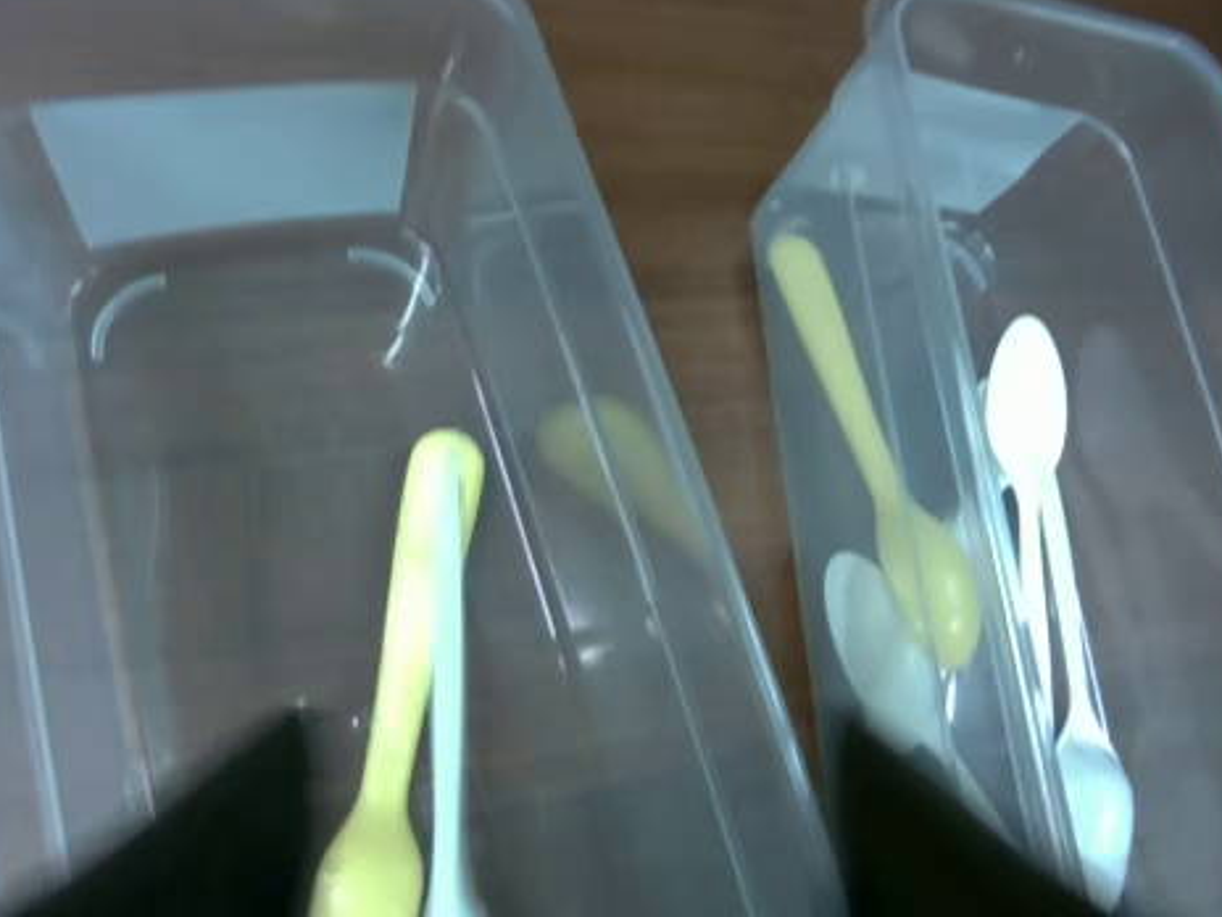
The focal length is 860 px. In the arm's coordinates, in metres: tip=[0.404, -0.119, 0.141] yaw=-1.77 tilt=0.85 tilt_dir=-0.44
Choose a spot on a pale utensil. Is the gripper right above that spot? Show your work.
Pale utensil: at (449, 812)
Where the gripper would land: (423, 758)
Error right in the image ≈ 0.008 m
Error up in the image ≈ -0.014 m
Image right, in the arm's axes = (cos(yaw), sin(yaw)) = (cos(-1.77), sin(-1.77)) = (-0.198, -0.980)
Image up, in the arm's axes = (-sin(yaw), cos(yaw)) = (0.980, -0.198)
Move = error right × image right + error up × image up = 0.008 × (-0.198, -0.980) + (-0.014) × (0.980, -0.198) = (-0.015, -0.005) m
Goal = tip + move = (0.404, -0.119) + (-0.015, -0.005) = (0.389, -0.124) m
Distance to move = √((-0.015)² + (-0.005)²) = 0.016 m
Lined up (within 0.02 m)? 0.016 < 0.02, so yes
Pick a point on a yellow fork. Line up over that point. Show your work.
Yellow fork: at (412, 654)
Where the gripper would land: (423, 758)
Error right in the image ≈ -0.005 m
Error up in the image ≈ 0.026 m
Image right, in the arm's axes = (cos(yaw), sin(yaw)) = (cos(-1.77), sin(-1.77)) = (-0.198, -0.980)
Image up, in the arm's axes = (-sin(yaw), cos(yaw)) = (0.980, -0.198)
Move = error right × image right + error up × image up = -0.005 × (-0.198, -0.980) + 0.026 × (0.980, -0.198) = (0.026, 0.000) m
Goal = tip + move = (0.404, -0.119) + (0.026, 0.000) = (0.430, -0.119) m
Distance to move = √(0.026² + 0.000²) = 0.026 m
Lined up before the move (within 0.02 m)? 0.026 ≥ 0.02, so no
